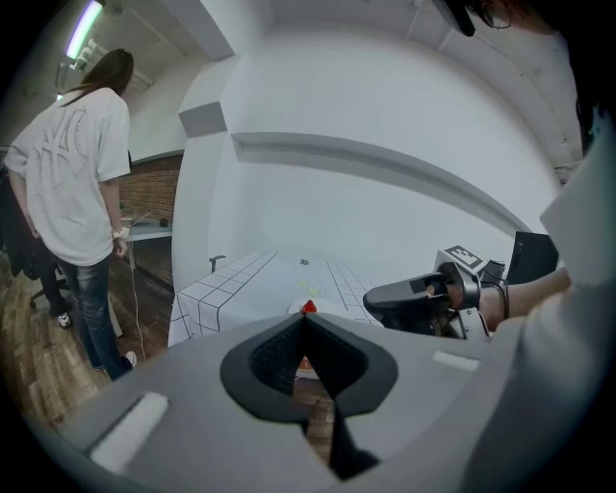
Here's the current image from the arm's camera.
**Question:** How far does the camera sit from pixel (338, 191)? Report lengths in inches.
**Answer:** About 34.7 in from the camera.

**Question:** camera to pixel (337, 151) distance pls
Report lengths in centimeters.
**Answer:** Pixel (337, 151) sits about 84.5 cm away.

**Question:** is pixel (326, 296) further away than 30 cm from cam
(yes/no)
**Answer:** yes

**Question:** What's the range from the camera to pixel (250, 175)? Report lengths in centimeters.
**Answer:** Maybe 91.5 cm.

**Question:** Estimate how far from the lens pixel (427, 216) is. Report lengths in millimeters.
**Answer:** The depth is 843 mm.

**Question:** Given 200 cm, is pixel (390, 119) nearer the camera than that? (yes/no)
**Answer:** yes

